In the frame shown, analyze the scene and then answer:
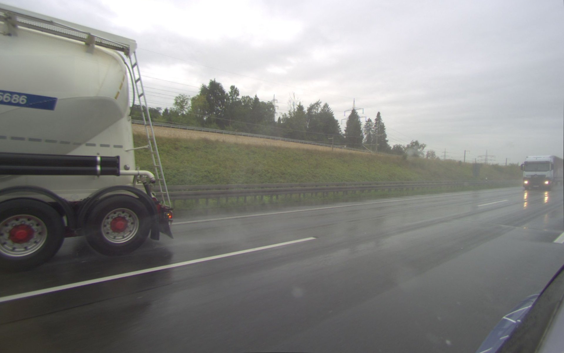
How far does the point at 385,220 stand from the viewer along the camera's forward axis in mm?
8842

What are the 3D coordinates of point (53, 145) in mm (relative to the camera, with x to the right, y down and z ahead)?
(-3566, -418, 4633)

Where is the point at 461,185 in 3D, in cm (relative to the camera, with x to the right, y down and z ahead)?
(2104, 134, 3345)

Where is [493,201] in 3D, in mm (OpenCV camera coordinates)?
(11681, 1486, 15801)

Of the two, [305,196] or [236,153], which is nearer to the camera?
[305,196]

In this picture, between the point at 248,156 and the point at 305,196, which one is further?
the point at 248,156

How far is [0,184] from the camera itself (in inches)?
173

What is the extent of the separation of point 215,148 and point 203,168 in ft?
14.0

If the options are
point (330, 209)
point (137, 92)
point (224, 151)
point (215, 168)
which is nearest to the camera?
point (137, 92)

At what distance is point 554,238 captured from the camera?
681cm

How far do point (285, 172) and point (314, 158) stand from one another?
6169 mm

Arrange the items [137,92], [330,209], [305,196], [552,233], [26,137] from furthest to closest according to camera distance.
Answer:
1. [305,196]
2. [330,209]
3. [552,233]
4. [137,92]
5. [26,137]

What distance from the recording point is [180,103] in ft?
20.2

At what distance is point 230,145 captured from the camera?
22.0 metres

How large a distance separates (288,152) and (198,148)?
828 centimetres

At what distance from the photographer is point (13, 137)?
14.2ft

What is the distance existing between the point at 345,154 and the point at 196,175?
19538 millimetres

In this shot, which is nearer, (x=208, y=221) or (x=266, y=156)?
(x=208, y=221)

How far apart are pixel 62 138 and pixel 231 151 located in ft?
53.8

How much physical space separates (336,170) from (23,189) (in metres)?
22.5

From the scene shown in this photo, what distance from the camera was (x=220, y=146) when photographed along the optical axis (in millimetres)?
21348

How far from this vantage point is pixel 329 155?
29.4 metres

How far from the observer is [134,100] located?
5314 millimetres
